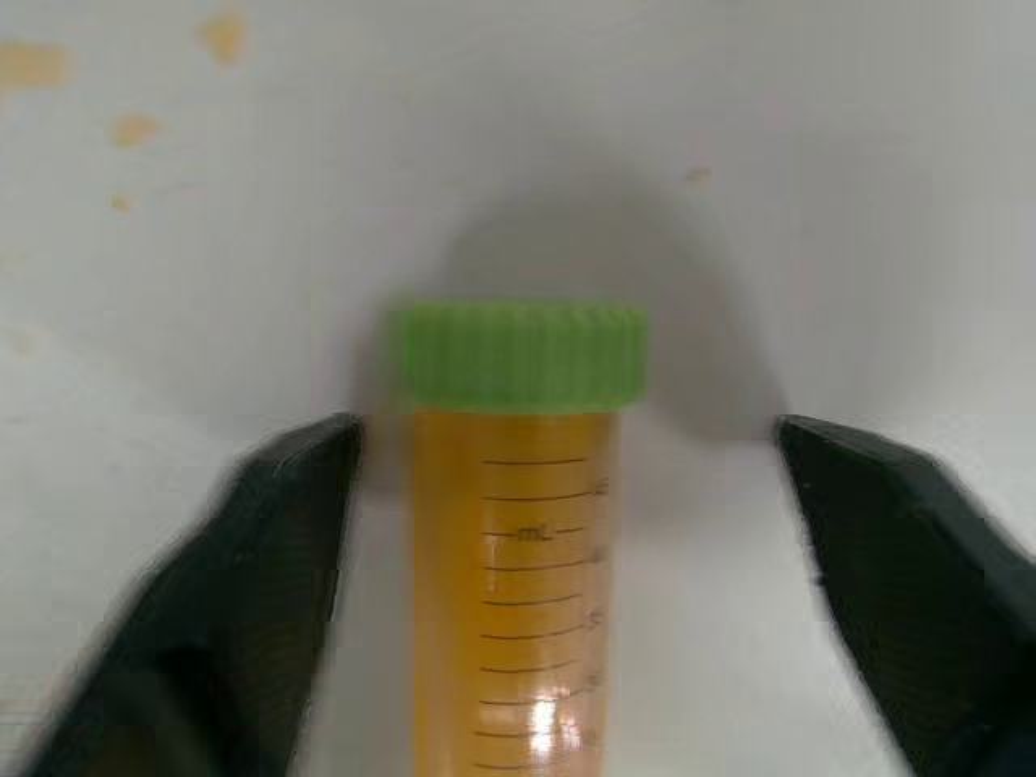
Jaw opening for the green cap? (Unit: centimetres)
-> 1.4 cm.
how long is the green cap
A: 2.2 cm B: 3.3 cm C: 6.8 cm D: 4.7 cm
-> B: 3.3 cm
